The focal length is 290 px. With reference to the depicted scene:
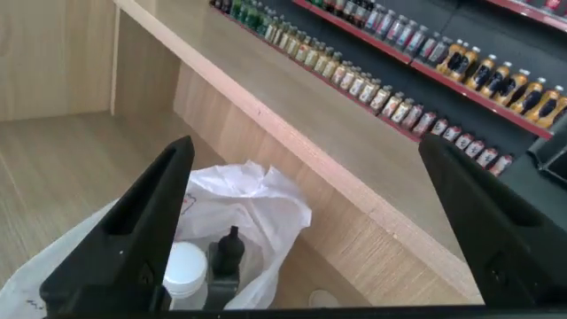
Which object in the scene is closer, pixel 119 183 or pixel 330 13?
pixel 119 183

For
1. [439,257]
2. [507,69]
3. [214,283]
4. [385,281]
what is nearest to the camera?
[439,257]

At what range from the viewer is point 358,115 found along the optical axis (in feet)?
1.287

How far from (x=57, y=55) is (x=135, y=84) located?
0.456ft

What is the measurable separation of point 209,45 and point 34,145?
0.351m

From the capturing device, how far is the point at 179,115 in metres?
0.678

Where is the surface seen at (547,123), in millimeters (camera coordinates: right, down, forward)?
(1405, -193, 1527)

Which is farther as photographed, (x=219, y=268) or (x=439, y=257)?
(x=219, y=268)

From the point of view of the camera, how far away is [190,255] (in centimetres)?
23.5

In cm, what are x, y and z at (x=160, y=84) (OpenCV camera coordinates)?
(-27.3, -16.8, 64.5)

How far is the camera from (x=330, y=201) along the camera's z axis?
47.6 centimetres

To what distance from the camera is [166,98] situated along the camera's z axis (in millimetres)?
676

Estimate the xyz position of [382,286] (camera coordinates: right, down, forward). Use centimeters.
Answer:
(15.5, 19.9, 45.3)

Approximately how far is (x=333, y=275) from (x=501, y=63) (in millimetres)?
1849

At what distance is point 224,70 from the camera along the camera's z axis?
1.155 ft

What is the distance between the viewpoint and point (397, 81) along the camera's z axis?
2.045m

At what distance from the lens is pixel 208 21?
0.484m

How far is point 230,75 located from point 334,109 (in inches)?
5.47

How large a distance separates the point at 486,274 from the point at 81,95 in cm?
67.4

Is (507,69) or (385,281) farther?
(507,69)

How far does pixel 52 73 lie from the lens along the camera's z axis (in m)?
0.504

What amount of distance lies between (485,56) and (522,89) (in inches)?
11.43

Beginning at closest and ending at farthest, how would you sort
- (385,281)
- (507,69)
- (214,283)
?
(214,283)
(385,281)
(507,69)
